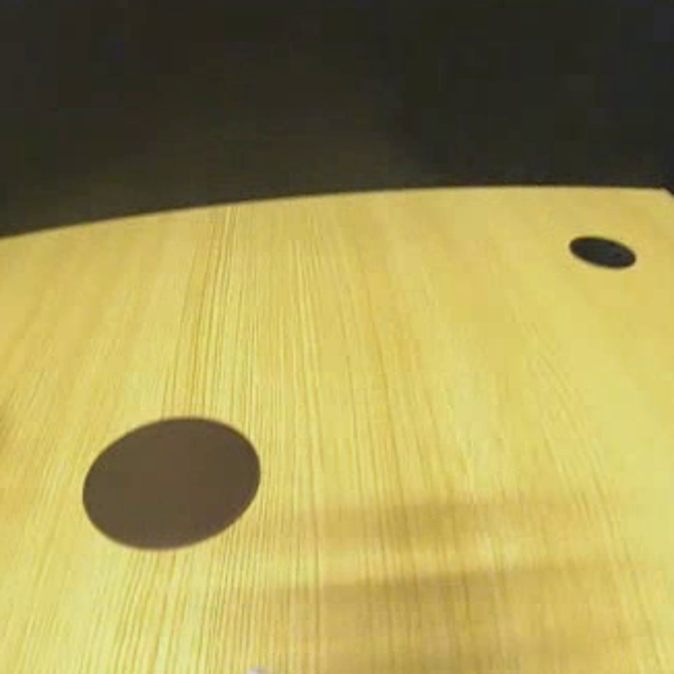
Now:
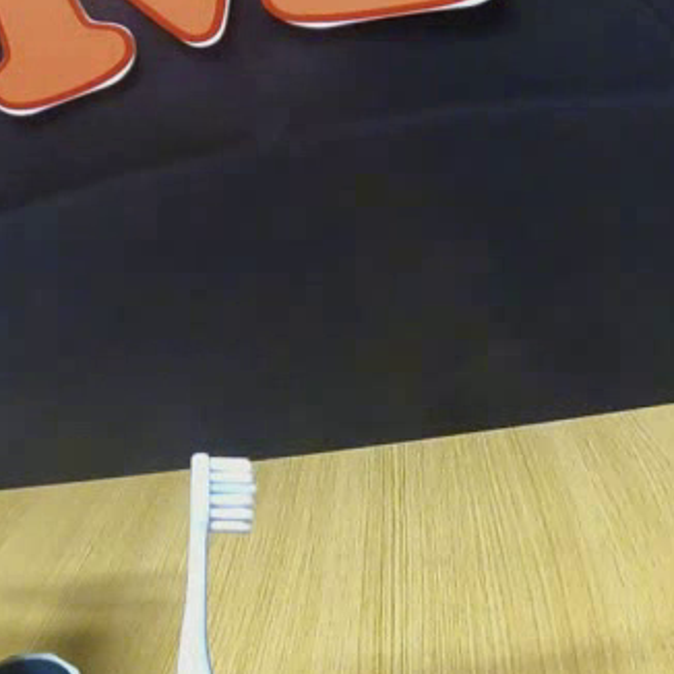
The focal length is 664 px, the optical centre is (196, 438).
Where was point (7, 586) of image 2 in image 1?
out of view
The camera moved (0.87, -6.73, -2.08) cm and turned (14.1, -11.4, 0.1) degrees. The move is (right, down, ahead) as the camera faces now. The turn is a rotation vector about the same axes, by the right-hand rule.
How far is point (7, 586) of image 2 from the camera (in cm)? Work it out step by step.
Match in image 1: out of view, so can't triangulate
Depth by eye: about 60.4 cm
